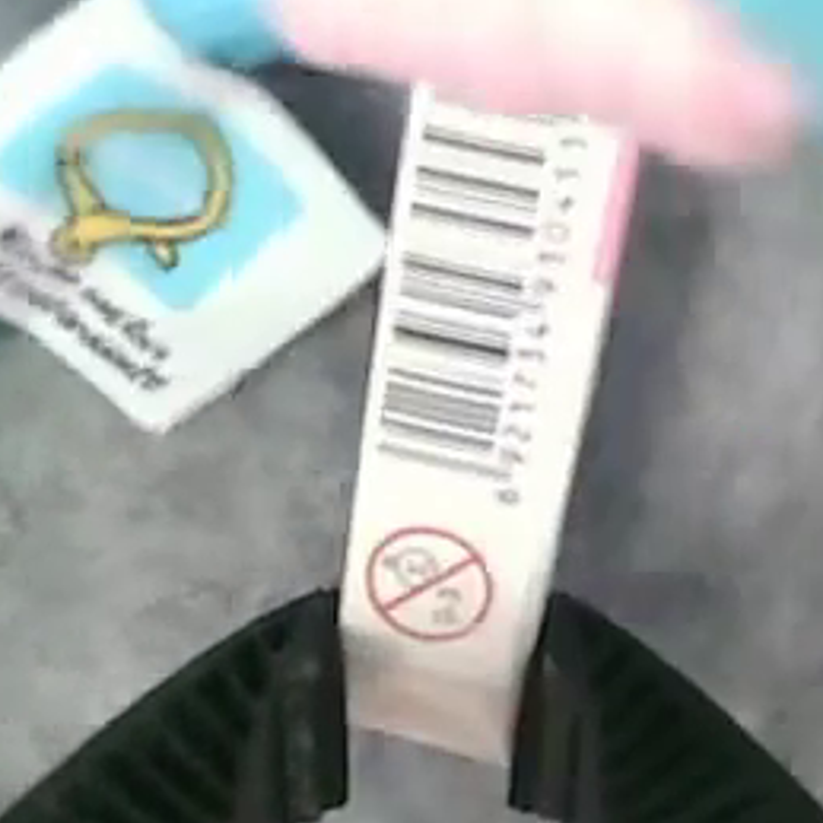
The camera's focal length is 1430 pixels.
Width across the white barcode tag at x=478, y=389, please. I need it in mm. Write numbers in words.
seventeen millimetres
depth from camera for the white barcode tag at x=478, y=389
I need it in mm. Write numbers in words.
one hundred eight millimetres
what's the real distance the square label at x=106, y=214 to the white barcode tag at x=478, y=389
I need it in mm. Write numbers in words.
thirty millimetres
